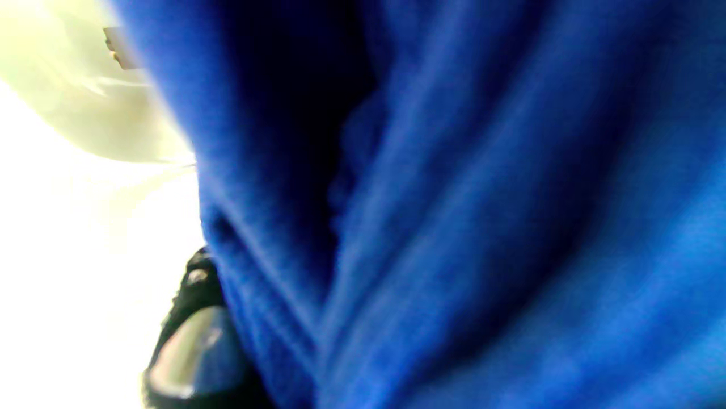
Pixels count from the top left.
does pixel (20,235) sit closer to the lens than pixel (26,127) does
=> no
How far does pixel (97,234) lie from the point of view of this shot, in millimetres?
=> Close to 252 mm.
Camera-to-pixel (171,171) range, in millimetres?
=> 282 mm or so.
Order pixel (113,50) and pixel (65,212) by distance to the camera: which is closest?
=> Pixel (113,50), I think.
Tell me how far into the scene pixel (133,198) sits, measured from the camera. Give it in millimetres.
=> The depth is 265 mm.
